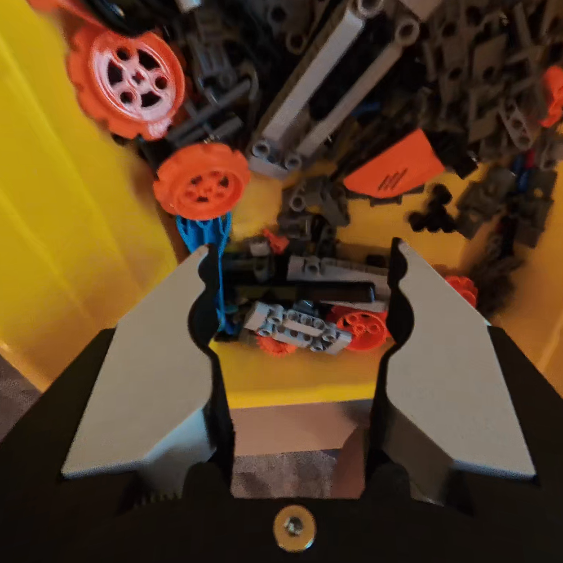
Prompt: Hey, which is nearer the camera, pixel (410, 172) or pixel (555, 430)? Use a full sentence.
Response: Comparing pixel (410, 172) and pixel (555, 430), the smaller distance from the camera belongs to pixel (555, 430).

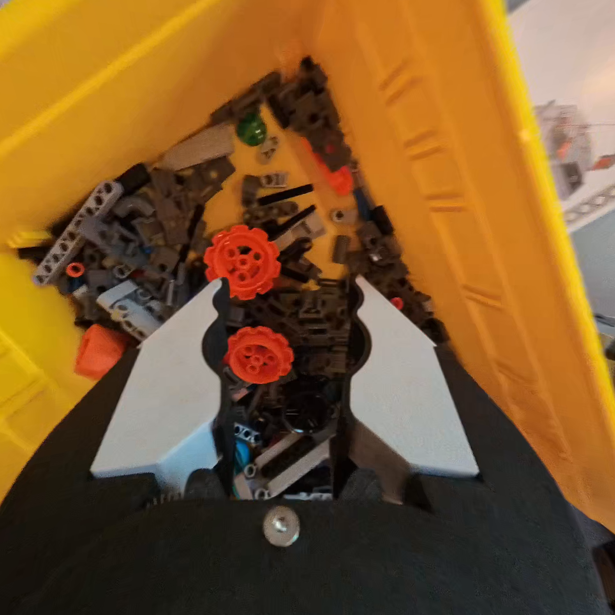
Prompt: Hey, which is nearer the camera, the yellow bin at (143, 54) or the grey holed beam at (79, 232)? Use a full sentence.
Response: Comparing the yellow bin at (143, 54) and the grey holed beam at (79, 232), the smaller distance from the camera belongs to the yellow bin.

